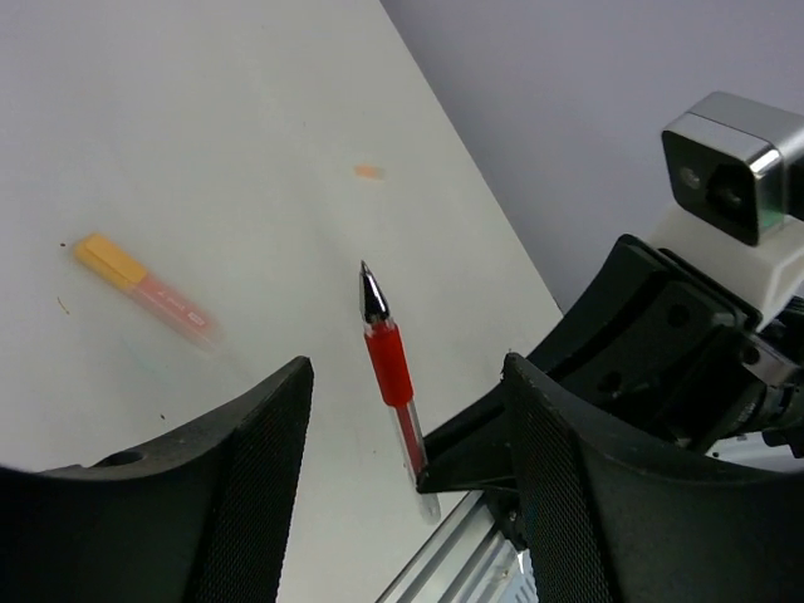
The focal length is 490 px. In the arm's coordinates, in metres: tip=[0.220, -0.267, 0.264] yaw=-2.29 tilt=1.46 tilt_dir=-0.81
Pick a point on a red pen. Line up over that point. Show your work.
Red pen: at (387, 359)
Where the gripper would land: (403, 364)
Offset right in the picture ≈ -0.007 m
Offset up in the picture ≈ -0.001 m
Picture right, in the arm's axes = (cos(yaw), sin(yaw)) = (cos(-2.29), sin(-2.29)) = (-0.659, -0.752)
Picture up, in the arm's axes = (-sin(yaw), cos(yaw)) = (0.752, -0.659)
Move = offset right × picture right + offset up × picture up = -0.007 × (-0.659, -0.752) + (-0.001) × (0.752, -0.659) = (0.004, 0.006) m
Target = tip + move = (0.220, -0.267) + (0.004, 0.006) = (0.224, -0.261) m
Length of the move = √(0.004² + 0.006²) = 0.007 m
Already lined up (within 0.02 m)? 0.007 < 0.02, so yes
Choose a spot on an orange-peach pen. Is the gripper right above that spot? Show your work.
Orange-peach pen: at (142, 283)
Where the gripper would land: (403, 364)
Offset right in the picture ≈ -0.052 m
Offset up in the picture ≈ 0.134 m
Picture right, in the arm's axes = (cos(yaw), sin(yaw)) = (cos(-2.29), sin(-2.29)) = (-0.659, -0.752)
Picture up, in the arm's axes = (-sin(yaw), cos(yaw)) = (0.752, -0.659)
Move = offset right × picture right + offset up × picture up = -0.052 × (-0.659, -0.752) + 0.134 × (0.752, -0.659) = (0.135, -0.049) m
Target = tip + move = (0.220, -0.267) + (0.135, -0.049) = (0.355, -0.316) m
Length of the move = √(0.135² + (-0.049)²) = 0.144 m
Lined up (within 0.02 m)? 0.144 ≥ 0.02, so no
